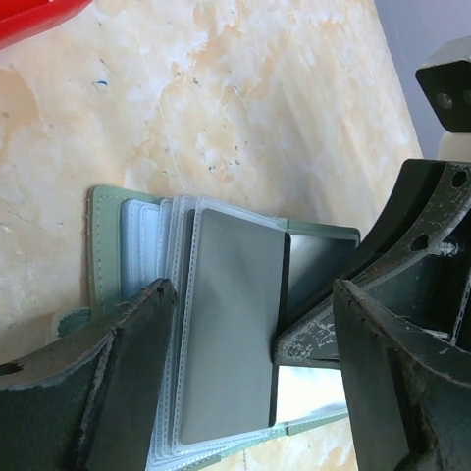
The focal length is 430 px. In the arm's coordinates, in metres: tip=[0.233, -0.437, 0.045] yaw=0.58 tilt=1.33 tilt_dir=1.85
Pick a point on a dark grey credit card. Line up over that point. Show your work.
Dark grey credit card: pixel (235, 324)
Spot straight below the gripper: (210, 296)
Gap right in the image ≈ 0.015 m
Gap up in the image ≈ -0.008 m
Image right, in the arm's axes = (cos(yaw), sin(yaw)) = (cos(0.58), sin(0.58)) = (0.836, 0.548)
Image up, in the arm's axes = (-sin(yaw), cos(yaw)) = (-0.548, 0.836)
Move = gap right * image right + gap up * image up = 0.015 * (0.836, 0.548) + (-0.008) * (-0.548, 0.836) = (0.017, 0.002) m
Goal = tip + move = (0.233, -0.437) + (0.017, 0.002) = (0.250, -0.435) m
Distance to move = sqrt(0.017^2 + 0.002^2) = 0.017 m
Already lined up (within 0.02 m)? 0.017 < 0.02, so yes
